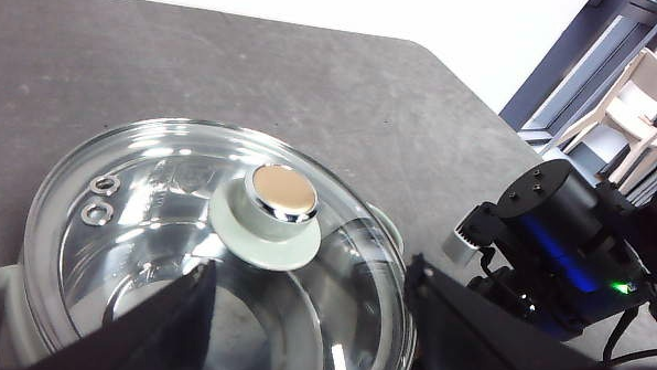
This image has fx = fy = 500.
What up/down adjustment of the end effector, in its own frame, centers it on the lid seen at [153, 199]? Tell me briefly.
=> It's 2.8 inches down in the gripper's frame.
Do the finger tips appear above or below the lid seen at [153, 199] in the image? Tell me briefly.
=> In the image, the finger tips are below the lid seen at [153, 199].
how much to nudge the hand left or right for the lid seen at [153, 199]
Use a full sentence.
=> Taken left-right from the claw, the lid is located 4.4 inches left.
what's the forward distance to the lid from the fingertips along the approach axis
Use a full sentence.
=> To be level with the lid, the gripper must still advance 8.3 inches.
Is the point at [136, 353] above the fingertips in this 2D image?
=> No.
